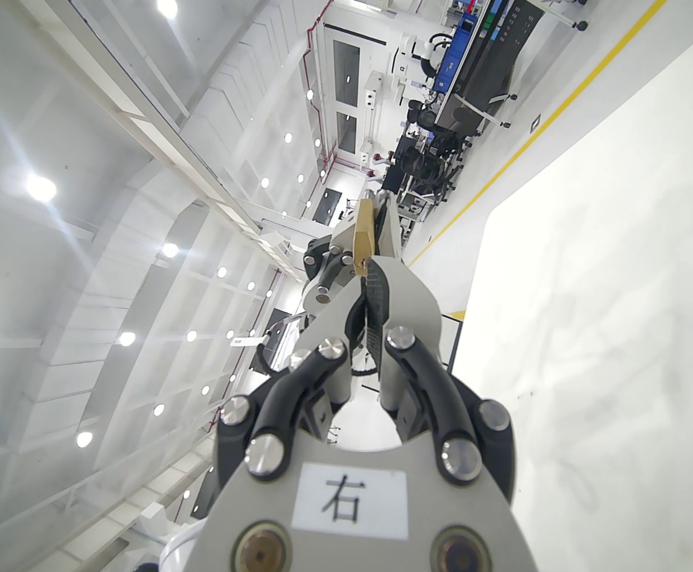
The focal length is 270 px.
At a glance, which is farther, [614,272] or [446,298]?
[446,298]

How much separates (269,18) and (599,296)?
6.27m

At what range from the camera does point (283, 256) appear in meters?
6.73

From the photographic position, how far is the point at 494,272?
465 mm

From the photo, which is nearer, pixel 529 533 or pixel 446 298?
pixel 529 533

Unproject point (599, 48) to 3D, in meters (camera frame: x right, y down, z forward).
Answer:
(1.543, -1.446, 1.339)

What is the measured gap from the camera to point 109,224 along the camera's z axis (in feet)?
10.81

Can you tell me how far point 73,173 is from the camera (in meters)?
2.80

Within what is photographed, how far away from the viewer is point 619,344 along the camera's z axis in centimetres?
20.9

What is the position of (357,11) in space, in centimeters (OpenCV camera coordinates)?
(23.9, -610.8, 531.2)

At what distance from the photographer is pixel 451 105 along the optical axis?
3278mm

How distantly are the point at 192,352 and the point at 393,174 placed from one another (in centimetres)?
542.5

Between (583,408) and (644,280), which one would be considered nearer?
(644,280)

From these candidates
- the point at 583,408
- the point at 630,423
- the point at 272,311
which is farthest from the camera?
the point at 272,311

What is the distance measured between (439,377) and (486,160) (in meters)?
3.56

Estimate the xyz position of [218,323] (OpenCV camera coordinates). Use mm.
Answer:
(-2897, 855, 6143)

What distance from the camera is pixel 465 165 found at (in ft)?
12.58

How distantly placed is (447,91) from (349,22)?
17.032 ft

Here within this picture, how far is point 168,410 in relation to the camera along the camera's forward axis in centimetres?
528.8

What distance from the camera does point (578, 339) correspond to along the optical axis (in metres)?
0.25

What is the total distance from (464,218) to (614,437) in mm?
3280

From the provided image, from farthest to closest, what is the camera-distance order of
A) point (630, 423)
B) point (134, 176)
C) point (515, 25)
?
1. point (134, 176)
2. point (515, 25)
3. point (630, 423)

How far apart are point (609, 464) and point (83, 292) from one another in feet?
14.98
